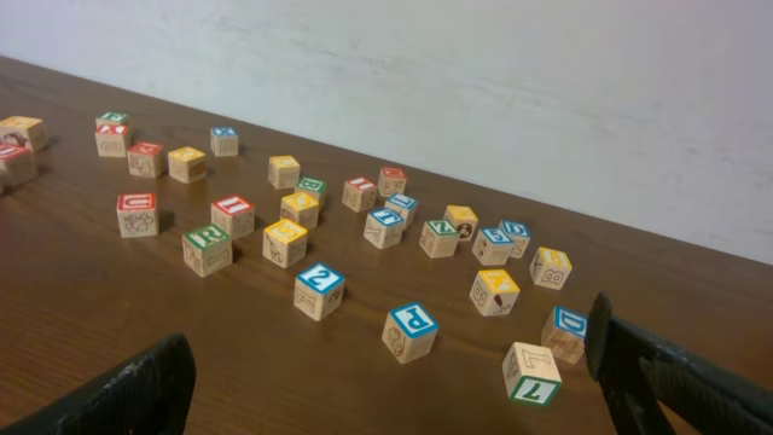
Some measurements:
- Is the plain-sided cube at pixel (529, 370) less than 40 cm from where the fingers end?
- yes
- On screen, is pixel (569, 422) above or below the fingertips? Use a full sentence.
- In the picture, pixel (569, 422) is below the fingertips.
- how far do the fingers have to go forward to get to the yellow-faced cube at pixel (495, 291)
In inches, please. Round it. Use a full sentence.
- Counting only the direction the gripper points, the yellow-faced cube at pixel (495, 291) is ahead of the jaw tips by 9 in.
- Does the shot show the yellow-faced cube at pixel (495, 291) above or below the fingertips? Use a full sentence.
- The yellow-faced cube at pixel (495, 291) appears above the fingertips in the shot.
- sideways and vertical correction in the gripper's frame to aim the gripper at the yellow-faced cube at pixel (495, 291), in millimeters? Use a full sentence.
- The sideways and vertical offset from the gripper's axis to the yellow-faced cube at pixel (495, 291) is 99 mm to the right and 136 mm down.
